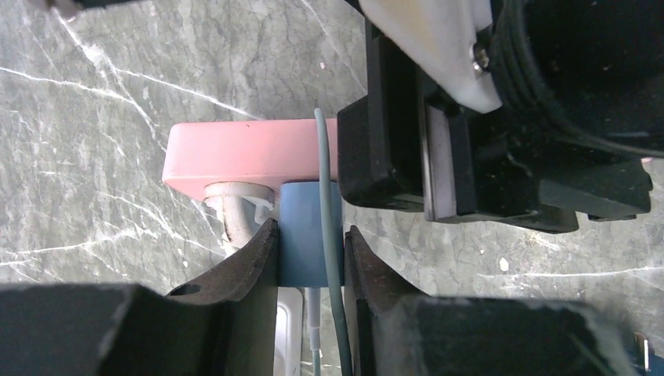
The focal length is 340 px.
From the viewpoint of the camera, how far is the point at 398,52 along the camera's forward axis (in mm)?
66

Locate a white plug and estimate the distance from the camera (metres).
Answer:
(235, 204), 0.145 metres

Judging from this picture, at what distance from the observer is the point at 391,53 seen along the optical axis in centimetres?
6.5

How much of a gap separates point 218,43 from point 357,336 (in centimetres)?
22.3

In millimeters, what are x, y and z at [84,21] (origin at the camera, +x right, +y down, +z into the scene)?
(-189, -129, 256)

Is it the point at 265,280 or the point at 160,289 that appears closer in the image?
the point at 265,280

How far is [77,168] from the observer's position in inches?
10.75

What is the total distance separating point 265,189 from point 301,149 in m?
0.024

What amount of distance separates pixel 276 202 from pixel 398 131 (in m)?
0.107

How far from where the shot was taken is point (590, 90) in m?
0.058

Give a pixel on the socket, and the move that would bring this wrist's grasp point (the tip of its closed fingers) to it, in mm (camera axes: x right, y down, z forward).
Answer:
[250,153], offset (-28, -33, -8)

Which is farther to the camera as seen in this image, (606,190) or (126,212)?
(126,212)

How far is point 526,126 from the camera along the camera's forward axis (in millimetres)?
56

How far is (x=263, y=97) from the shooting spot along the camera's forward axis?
0.232m

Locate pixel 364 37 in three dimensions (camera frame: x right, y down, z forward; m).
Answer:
(0.021, -0.096, 0.212)

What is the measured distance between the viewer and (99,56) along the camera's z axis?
0.256 metres

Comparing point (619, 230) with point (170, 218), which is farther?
point (170, 218)

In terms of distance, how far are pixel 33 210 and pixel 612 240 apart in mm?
432

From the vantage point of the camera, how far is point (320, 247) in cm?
13.1
